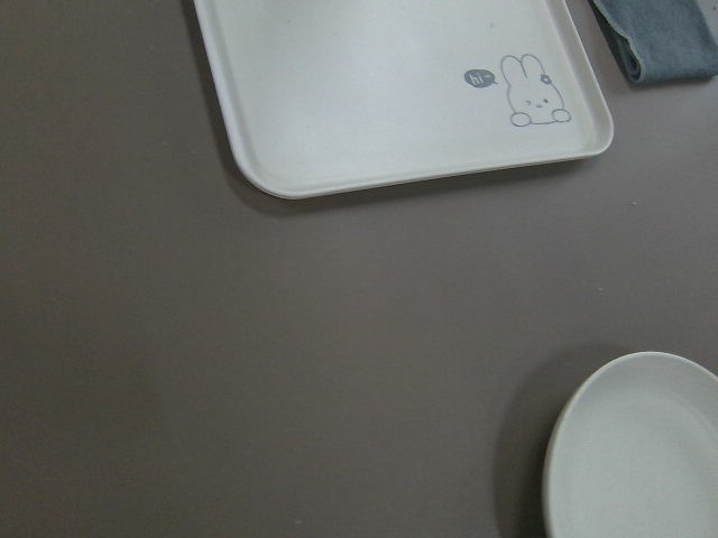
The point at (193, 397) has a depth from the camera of 28.1 centimeters.
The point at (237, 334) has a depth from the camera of 29.6 centimeters.
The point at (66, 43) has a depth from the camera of 30.8 centimeters.
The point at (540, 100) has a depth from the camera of 41.7 centimeters.
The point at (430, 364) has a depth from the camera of 32.9 centimeters.
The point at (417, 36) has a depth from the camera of 39.4 centimeters.
